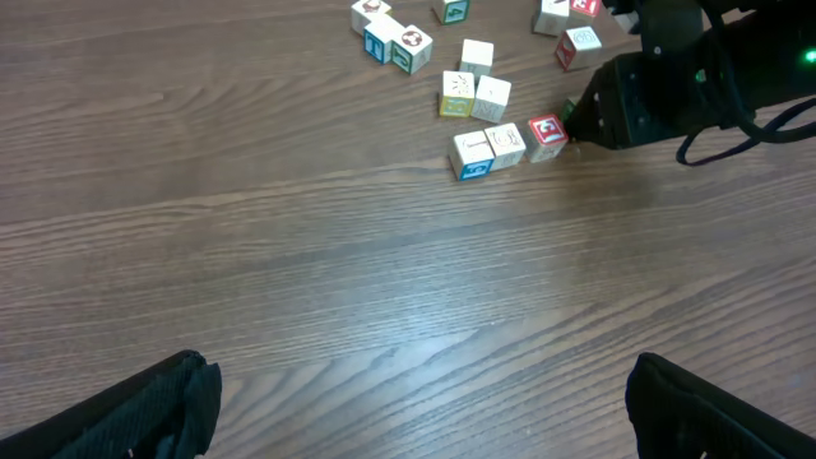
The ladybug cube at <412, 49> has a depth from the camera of 40.8 cm.
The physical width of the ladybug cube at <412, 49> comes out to 4.1 cm.
